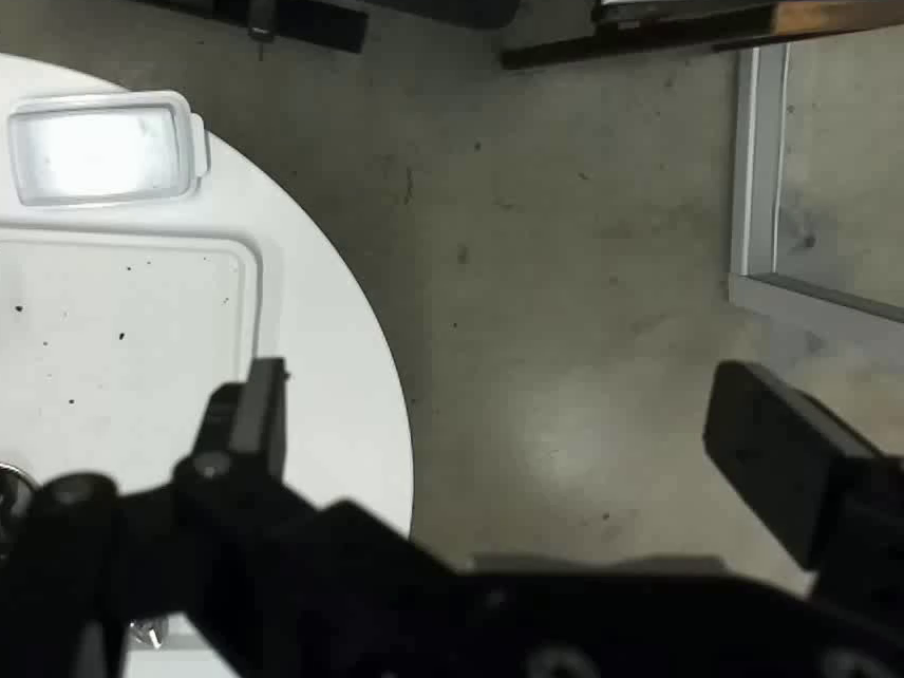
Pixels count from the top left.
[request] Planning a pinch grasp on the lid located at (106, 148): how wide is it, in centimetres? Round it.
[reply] Around 10 centimetres
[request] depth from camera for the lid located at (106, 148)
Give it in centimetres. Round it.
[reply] Around 69 centimetres
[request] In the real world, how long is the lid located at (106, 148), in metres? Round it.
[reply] Around 0.17 metres
